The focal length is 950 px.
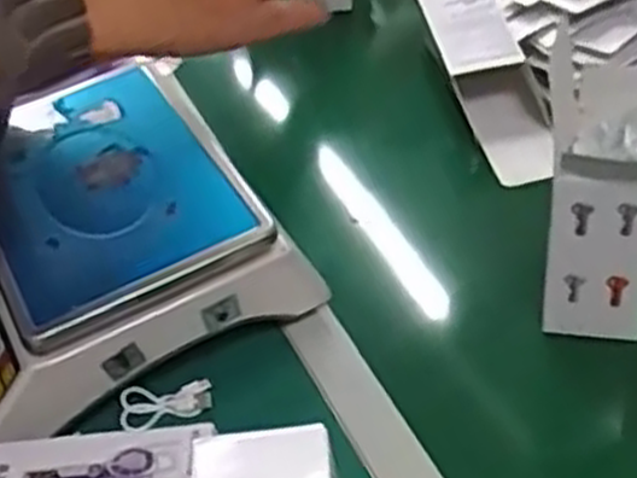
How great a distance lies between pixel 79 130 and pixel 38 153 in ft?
0.127

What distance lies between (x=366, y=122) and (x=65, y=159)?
0.804 meters

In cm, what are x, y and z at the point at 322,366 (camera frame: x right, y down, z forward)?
(0.3, 10.5, 78.0)

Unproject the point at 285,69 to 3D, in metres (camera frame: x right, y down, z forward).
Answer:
(-0.047, -0.239, 1.347)

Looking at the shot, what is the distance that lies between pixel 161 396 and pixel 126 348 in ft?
0.196

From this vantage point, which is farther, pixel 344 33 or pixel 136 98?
pixel 344 33

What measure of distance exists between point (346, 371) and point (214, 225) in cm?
19.1

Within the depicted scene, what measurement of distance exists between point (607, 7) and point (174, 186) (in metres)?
0.443

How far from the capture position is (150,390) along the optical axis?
27.94 inches

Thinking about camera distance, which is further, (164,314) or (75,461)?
(164,314)

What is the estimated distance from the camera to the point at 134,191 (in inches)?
28.67

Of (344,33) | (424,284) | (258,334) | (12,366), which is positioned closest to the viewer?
(12,366)

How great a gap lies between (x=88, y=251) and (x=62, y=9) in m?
0.241

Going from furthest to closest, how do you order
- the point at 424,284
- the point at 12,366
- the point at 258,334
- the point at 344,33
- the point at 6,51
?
the point at 424,284
the point at 344,33
the point at 258,334
the point at 12,366
the point at 6,51

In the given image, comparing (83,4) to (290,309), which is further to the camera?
(290,309)

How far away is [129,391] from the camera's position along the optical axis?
70.1cm

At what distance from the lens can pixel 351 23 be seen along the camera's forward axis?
133.8cm

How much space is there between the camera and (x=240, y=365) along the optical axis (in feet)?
2.440

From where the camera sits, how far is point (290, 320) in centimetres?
76.1

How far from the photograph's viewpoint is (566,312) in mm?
714

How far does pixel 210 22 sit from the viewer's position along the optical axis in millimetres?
520

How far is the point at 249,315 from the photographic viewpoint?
715mm

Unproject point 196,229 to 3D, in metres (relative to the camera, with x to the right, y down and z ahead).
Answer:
(-0.089, -0.007, 0.689)
